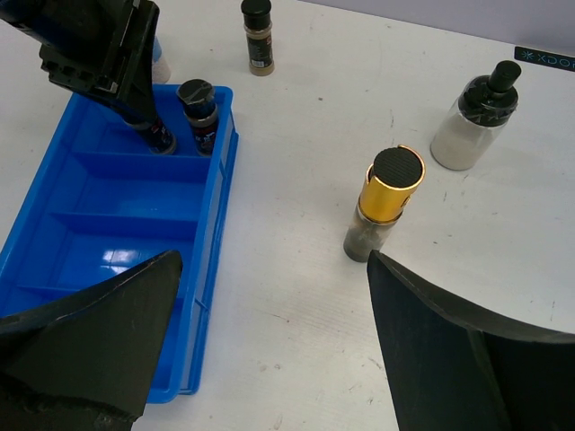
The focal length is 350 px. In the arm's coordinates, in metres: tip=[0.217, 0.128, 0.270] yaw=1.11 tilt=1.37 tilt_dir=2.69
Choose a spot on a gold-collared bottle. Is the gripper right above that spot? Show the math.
Gold-collared bottle: pixel (396, 174)
Spot straight below the gripper: (288, 346)
Gap right in the image ≈ 0.087 m
Gap up in the image ≈ 0.104 m
Image right, in the arm's axes = (cos(yaw), sin(yaw)) = (cos(1.11), sin(1.11)) = (0.445, 0.896)
Image up, in the arm's axes = (-sin(yaw), cos(yaw)) = (-0.896, 0.445)
Move = gap right × image right + gap up × image up = 0.087 × (0.445, 0.896) + 0.104 × (-0.896, 0.445) = (-0.054, 0.124) m
Goal = tip + move = (0.217, 0.128) + (-0.054, 0.124) = (0.163, 0.252) m
Length of the move = √((-0.054)² + 0.124²) = 0.135 m
Lined up (within 0.02 m)? 0.135 ≥ 0.02, so no
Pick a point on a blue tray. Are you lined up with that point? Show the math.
Blue tray: pixel (109, 204)
Spot straight below the gripper: (288, 346)
Gap right in the image ≈ -0.233 m
Gap up in the image ≈ 0.171 m
Image right, in the arm's axes = (cos(yaw), sin(yaw)) = (cos(1.11), sin(1.11)) = (0.445, 0.896)
Image up, in the arm's axes = (-sin(yaw), cos(yaw)) = (-0.896, 0.445)
Move = gap right × image right + gap up × image up = -0.233 × (0.445, 0.896) + 0.171 × (-0.896, 0.445) = (-0.257, -0.133) m
Goal = tip + move = (0.217, 0.128) + (-0.257, -0.133) = (-0.040, -0.005) m
Length of the move = √((-0.257)² + (-0.133)²) = 0.289 m
Lined up (within 0.02 m)? 0.289 ≥ 0.02, so no
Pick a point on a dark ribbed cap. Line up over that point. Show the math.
Dark ribbed cap: pixel (262, 21)
Spot straight below the gripper: (288, 346)
Gap right in the image ≈ -0.036 m
Gap up in the image ≈ 0.408 m
Image right, in the arm's axes = (cos(yaw), sin(yaw)) = (cos(1.11), sin(1.11)) = (0.445, 0.896)
Image up, in the arm's axes = (-sin(yaw), cos(yaw)) = (-0.896, 0.445)
Move = gap right × image right + gap up × image up = -0.036 × (0.445, 0.896) + 0.408 × (-0.896, 0.445) = (-0.382, 0.149) m
Goal = tip + move = (0.217, 0.128) + (-0.382, 0.149) = (-0.165, 0.277) m
Length of the move = √((-0.382)² + 0.149²) = 0.410 m
Lined up before the move (within 0.02 m)? 0.410 ≥ 0.02, so no
